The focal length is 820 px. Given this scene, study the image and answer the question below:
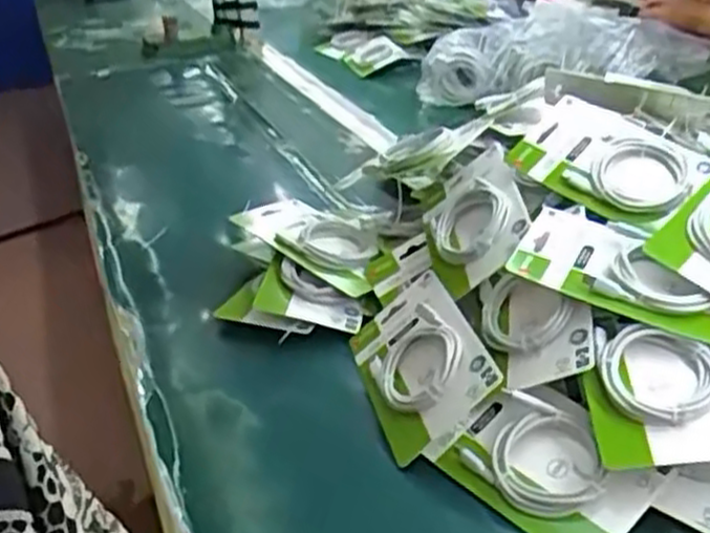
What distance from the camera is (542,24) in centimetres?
145.2

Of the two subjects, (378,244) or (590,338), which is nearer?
(590,338)

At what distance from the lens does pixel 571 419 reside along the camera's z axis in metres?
0.575

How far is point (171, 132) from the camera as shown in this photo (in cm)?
159.2

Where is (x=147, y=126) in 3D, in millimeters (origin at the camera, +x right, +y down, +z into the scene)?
(-414, -280, 1657)

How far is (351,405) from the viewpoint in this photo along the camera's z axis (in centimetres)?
66.9

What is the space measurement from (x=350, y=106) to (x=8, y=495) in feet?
4.394

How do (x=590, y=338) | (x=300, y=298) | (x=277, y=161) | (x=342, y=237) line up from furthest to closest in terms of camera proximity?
(x=277, y=161) > (x=342, y=237) > (x=300, y=298) > (x=590, y=338)

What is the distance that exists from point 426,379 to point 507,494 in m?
0.116

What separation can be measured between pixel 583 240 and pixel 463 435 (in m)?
0.192

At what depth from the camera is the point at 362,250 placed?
32.21 inches

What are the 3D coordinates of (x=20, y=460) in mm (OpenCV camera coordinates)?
(-106, 61, 264)

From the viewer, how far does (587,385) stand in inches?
23.05

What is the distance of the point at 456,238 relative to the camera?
2.409 feet

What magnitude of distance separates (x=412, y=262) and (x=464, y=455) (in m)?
0.237

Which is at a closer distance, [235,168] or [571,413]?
[571,413]

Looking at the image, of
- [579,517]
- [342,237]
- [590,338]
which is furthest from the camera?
[342,237]

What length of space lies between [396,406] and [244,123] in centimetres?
85.7

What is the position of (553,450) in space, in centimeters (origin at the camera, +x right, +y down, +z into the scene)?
(13.9, 12.9, 56.8)

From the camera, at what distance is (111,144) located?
1669mm

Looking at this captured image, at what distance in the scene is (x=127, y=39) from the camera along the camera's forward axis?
6.159 feet

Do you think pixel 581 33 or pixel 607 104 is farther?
pixel 581 33

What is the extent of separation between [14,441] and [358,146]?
3.174 feet
